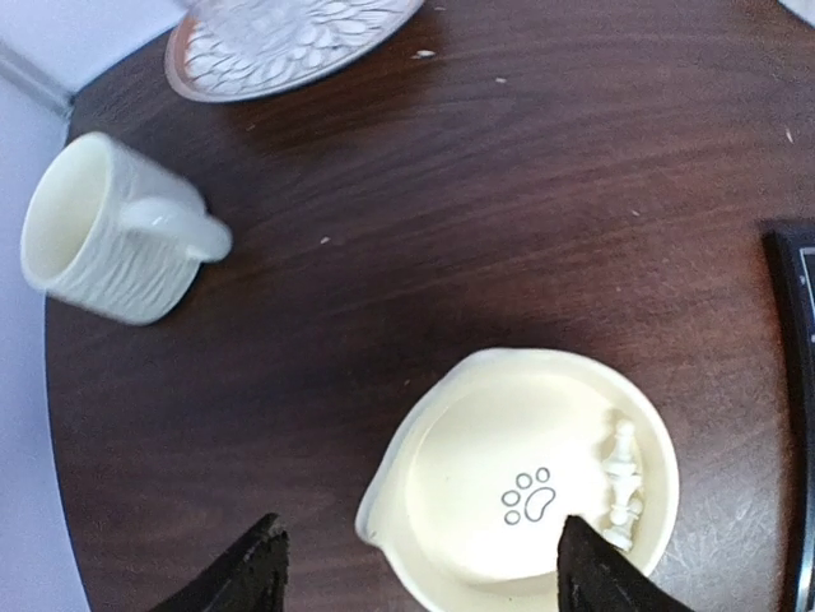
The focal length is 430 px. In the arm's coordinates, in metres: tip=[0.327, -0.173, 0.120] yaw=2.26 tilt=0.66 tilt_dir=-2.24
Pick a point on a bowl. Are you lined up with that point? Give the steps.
Bowl: at (497, 455)
Going straight down, the gripper lands at: (458, 478)
Error right in the image ≈ 0.017 m
Error up in the image ≈ 0.010 m
Image right, in the arm's axes = (cos(yaw), sin(yaw)) = (cos(2.26), sin(2.26)) = (-0.636, 0.772)
Image up, in the arm's axes = (-sin(yaw), cos(yaw)) = (-0.772, -0.636)
Move = error right · image right + error up · image up = 0.017 · (-0.636, 0.772) + 0.010 · (-0.772, -0.636) = (-0.019, 0.007) m
New position = tip + move = (0.327, -0.173) + (-0.019, 0.007) = (0.308, -0.166) m
Distance to move = √((-0.019)² + 0.007²) = 0.02025 m
Lined up (within 0.02 m)? 0.02025 ≥ 0.02, so no
